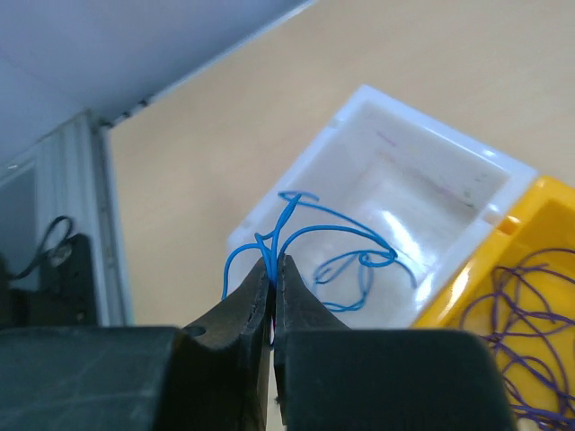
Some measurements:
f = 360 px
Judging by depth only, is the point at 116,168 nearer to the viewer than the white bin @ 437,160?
No

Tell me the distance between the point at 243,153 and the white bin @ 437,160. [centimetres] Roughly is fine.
About 19 cm

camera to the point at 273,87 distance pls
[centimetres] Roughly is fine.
About 38 cm

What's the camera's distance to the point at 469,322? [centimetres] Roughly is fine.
About 23 cm

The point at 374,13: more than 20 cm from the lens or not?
Yes

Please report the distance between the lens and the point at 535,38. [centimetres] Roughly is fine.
About 29 cm

